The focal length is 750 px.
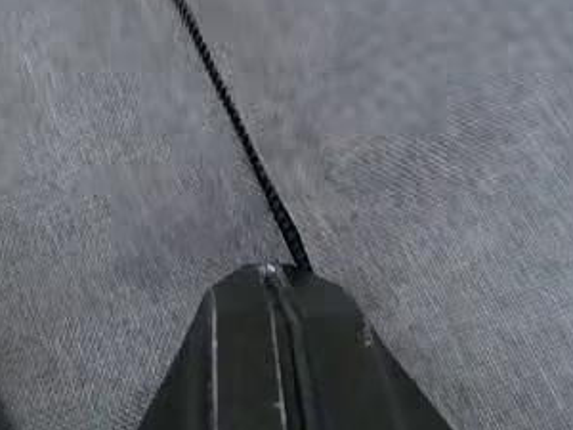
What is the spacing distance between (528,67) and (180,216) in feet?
0.166

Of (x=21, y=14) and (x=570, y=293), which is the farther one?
(x=21, y=14)

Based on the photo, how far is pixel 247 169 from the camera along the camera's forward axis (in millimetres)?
102

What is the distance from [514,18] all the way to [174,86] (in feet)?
0.161

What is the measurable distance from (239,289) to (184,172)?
0.030 metres

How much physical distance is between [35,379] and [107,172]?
30 millimetres

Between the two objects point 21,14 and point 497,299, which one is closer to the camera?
point 497,299

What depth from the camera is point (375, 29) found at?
0.110 m

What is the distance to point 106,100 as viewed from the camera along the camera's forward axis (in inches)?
4.39

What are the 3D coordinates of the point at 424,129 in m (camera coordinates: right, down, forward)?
(0.018, -0.011, 0.101)

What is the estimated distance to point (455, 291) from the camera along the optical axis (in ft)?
0.301

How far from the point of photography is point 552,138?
0.323ft

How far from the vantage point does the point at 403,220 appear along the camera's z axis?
96mm

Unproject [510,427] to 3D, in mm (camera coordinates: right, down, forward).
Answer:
(24, 23, 85)

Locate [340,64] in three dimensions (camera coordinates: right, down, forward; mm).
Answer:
(7, -21, 107)

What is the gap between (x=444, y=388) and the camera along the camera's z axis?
0.087m

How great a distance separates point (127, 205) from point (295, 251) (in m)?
0.025

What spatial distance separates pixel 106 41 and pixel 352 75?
4.0 cm

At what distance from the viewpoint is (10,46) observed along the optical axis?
120mm

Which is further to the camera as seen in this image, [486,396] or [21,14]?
[21,14]

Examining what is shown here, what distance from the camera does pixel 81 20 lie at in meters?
0.120
